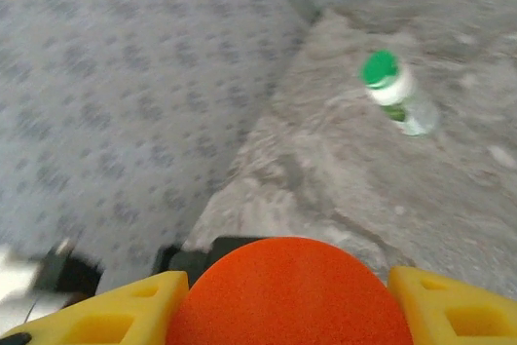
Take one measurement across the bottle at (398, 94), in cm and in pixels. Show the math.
True size: about 4.4 cm
Edge pixels: (382, 109), (415, 80)
Apparent size = sqrt((415 - 382)^2 + (109 - 80)^2) = 44 px
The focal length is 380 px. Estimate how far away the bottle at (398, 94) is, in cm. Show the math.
Depth = focal length * true size / apparent size = 380 * 4.4 / 44 = 38.0 cm
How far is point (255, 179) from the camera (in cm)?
61.9
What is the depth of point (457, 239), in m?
0.354
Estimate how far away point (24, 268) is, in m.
0.129
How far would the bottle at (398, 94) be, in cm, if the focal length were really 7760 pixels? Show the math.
Depth = focal length * true size / apparent size = 7760 * 4.4 / 44 = 776.0 cm
